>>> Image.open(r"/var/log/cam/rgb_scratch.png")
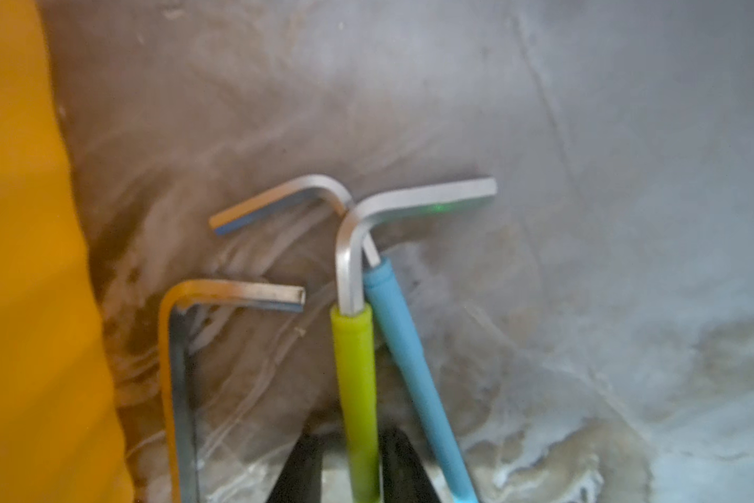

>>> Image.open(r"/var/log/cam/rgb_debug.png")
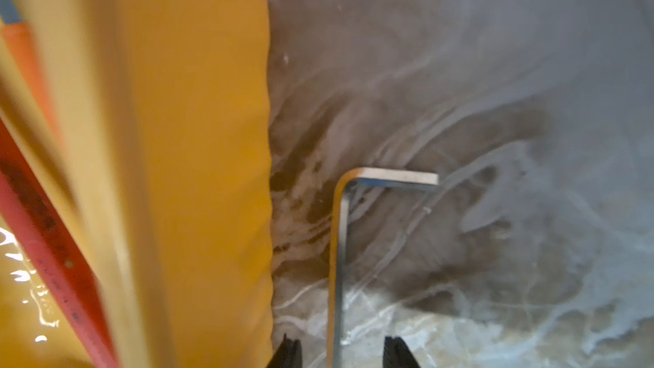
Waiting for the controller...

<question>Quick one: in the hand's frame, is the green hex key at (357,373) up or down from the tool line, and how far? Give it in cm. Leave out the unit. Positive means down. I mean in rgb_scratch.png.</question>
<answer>-3.2</answer>
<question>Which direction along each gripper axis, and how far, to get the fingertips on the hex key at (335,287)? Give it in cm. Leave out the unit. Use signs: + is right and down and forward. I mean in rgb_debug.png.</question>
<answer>(-0.4, -0.5, 2.2)</answer>
